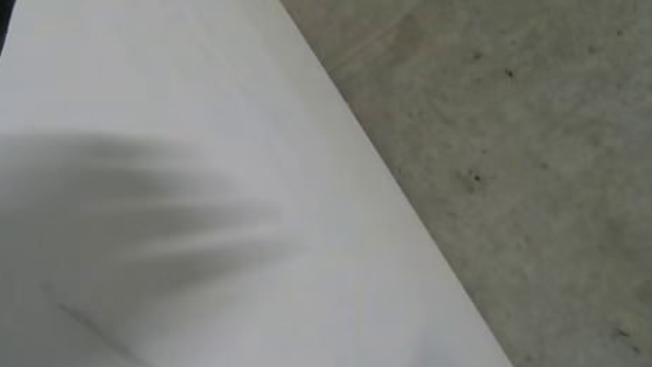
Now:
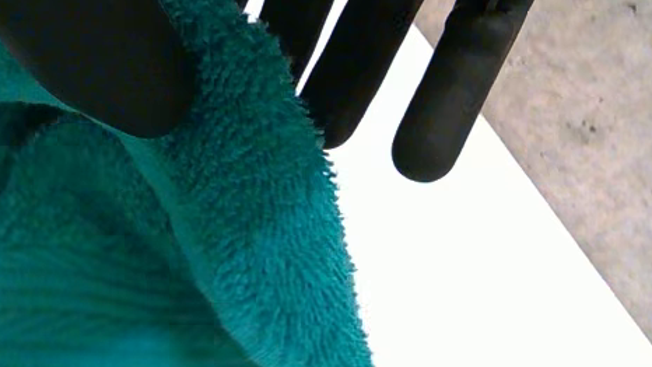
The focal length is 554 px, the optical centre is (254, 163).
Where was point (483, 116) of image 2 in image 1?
[382, 157]
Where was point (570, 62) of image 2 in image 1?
[459, 117]
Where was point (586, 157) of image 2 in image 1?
[472, 204]
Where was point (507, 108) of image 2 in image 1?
[404, 154]
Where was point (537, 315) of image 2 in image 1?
[415, 324]
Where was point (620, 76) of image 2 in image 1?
[500, 132]
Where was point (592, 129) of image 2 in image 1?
[477, 178]
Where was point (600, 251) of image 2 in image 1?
[482, 292]
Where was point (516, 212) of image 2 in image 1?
[406, 241]
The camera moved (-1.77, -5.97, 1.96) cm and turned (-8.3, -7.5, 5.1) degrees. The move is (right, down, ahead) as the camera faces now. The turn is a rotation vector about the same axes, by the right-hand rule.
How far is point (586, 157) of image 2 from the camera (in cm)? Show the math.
Same point in image 1: (472, 204)
Lens distortion: small
Corrected for the turn = (472, 204) rotated by (8.3, 7.5, -5.1) degrees = (561, 99)
Disparity in y = 99 - 157 = -58 px
Pixels from centre = 99 - 163 = -64 px
Depth = (focal length * move down - pixels from centre * move ahead) / disparity = (554 * (-5.97) - (-64) * 1.96) / (-58) = (-3307.38 - (-125.44)) / (-58) = -3181.94 / (-58) = 54.9 cm
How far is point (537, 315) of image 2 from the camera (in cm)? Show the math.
Same point in image 1: (415, 324)
Lens distortion: small
Corrected for the turn = (415, 324) rotated by (8.3, 7.5, -5.1) degrees = (502, 227)
Disparity in y = 227 - 315 = -88 px
Pixels from centre = 227 - 163 = 64 px
Depth = (focal length * move down - pixels from centre * move ahead) / disparity = (554 * (-5.97) - 64 * 1.96) / (-88) = (-3307.38 - 125.44) / (-88) = -3432.82 / (-88) = 39.0 cm
